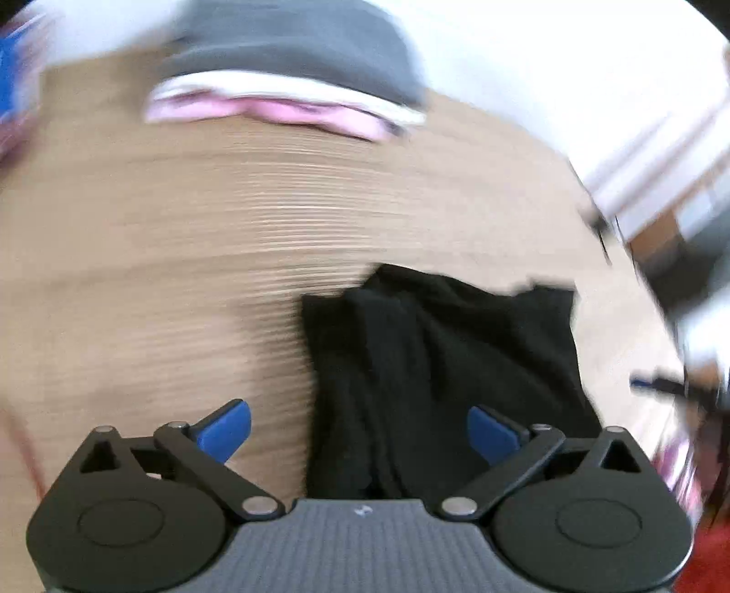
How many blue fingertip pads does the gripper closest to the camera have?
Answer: Two
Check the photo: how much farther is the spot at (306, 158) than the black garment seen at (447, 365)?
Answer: It's 2.8 inches deeper.
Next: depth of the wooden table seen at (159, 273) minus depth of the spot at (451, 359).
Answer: Roughly -1.7 inches.
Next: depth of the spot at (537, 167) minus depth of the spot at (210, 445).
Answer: 20.8 inches behind.
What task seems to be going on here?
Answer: Laundry seems to be getting folded and stacked.
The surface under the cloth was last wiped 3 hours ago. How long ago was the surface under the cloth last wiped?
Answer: 3 hours ago
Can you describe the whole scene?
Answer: A two-fingered gripper with blue tips is held over a light wood-coloured surface, with a crumpled black cloth in front of it. A neat pile of folded cloth in grey, white and pink sits near the far edge. The background at the right is blurry and cluttered.
